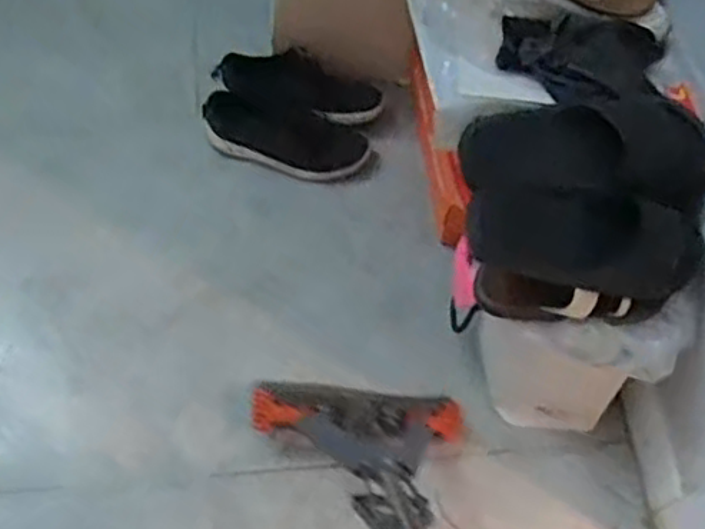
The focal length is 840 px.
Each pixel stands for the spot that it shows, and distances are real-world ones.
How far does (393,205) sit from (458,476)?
0.431m

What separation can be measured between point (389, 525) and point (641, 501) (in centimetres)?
48.3

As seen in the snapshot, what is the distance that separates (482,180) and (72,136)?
69.7cm

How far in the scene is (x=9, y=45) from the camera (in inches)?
55.44

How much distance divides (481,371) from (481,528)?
20.6 centimetres

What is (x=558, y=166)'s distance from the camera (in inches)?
37.92

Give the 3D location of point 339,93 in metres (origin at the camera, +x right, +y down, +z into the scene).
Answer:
(-0.020, -0.267, 1.318)

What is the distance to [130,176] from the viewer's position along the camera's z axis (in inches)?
51.13

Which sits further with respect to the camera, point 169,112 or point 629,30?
point 169,112

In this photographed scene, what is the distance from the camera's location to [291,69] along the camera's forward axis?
1317 mm

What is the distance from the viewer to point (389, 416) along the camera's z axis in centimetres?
108.4

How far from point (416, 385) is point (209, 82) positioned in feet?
1.904

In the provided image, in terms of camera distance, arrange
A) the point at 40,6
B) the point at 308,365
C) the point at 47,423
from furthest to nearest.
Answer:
the point at 40,6 > the point at 308,365 > the point at 47,423

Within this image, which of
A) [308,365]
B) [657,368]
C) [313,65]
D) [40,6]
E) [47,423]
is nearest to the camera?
[657,368]

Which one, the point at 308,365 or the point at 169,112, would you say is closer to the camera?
the point at 308,365

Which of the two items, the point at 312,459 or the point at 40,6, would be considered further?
the point at 40,6

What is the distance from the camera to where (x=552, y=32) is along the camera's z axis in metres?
1.005

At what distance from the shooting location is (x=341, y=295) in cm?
124.5

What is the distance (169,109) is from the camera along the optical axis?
1329mm

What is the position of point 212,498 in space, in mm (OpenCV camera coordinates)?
(-179, 298, 1071)

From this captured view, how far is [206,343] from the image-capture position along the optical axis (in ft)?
3.864

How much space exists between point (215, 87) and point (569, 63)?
0.581m

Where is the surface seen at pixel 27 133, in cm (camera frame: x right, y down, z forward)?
(-51.3, -20.7, 132.0)
